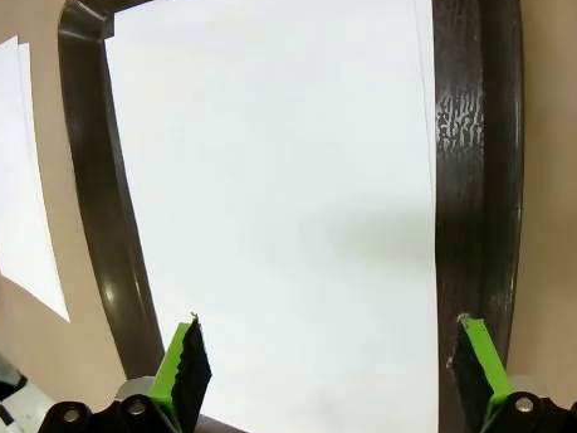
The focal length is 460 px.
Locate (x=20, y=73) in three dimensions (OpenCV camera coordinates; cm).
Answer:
(-26.3, -13.3, 37.4)

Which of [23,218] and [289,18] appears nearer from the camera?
[289,18]

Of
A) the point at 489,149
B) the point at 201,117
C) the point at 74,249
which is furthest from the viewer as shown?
the point at 74,249

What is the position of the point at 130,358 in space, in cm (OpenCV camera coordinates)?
(-13.3, 11.7, 35.2)

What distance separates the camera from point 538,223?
0.17 metres

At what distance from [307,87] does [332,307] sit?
116 millimetres

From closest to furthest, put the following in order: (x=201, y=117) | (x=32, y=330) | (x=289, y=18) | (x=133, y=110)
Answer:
1. (x=289, y=18)
2. (x=201, y=117)
3. (x=133, y=110)
4. (x=32, y=330)

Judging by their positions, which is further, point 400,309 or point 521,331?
point 400,309

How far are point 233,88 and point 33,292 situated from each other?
43.3 cm

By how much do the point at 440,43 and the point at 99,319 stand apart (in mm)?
384

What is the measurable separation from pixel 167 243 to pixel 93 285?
0.14 meters

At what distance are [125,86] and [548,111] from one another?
0.25m

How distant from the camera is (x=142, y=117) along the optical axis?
0.921 ft

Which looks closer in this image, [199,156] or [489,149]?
[489,149]

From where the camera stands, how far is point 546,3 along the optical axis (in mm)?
141

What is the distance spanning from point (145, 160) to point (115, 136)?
0.116ft

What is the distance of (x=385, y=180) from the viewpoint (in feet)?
0.66

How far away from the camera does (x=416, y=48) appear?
175 millimetres

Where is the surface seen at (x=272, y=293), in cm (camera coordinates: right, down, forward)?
(-1.0, 4.5, 26.4)

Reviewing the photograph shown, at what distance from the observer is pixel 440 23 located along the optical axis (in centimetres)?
16.6

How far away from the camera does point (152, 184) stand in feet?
0.96

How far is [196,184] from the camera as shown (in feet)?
0.89

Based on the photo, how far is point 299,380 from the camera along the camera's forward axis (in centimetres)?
27.7
